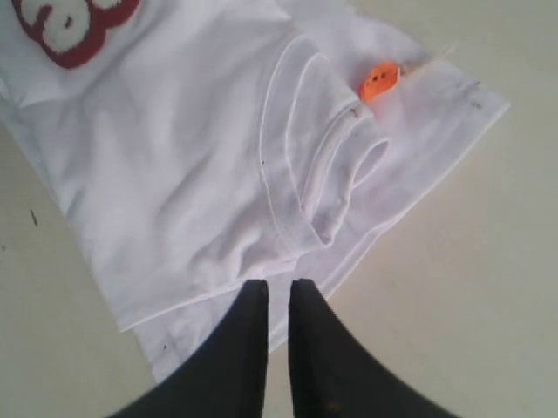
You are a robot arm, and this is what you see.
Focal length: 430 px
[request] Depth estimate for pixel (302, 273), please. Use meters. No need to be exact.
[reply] around 0.25 m
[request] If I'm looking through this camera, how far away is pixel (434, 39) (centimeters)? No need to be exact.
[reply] around 25 cm
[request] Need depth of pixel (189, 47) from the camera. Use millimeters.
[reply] around 272 mm
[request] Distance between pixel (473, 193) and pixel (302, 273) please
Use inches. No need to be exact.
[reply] around 4 in
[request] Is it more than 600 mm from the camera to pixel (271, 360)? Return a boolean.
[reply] false
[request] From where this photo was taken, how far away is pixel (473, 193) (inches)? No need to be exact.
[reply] around 9 in
